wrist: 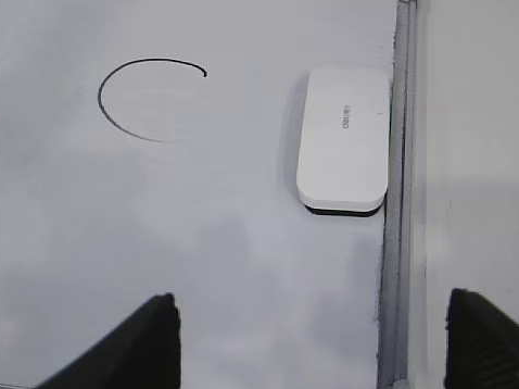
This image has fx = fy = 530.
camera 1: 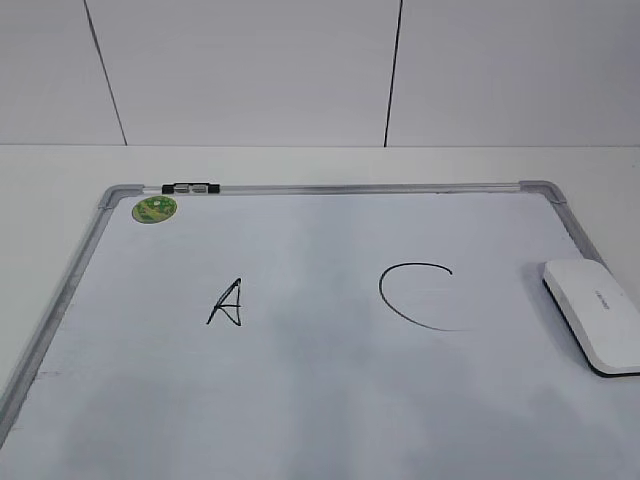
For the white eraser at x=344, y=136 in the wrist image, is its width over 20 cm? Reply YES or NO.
NO
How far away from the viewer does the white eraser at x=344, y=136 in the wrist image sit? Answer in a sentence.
From where the picture was taken, the white eraser at x=344, y=136 in the wrist image is about 38.3 cm away.
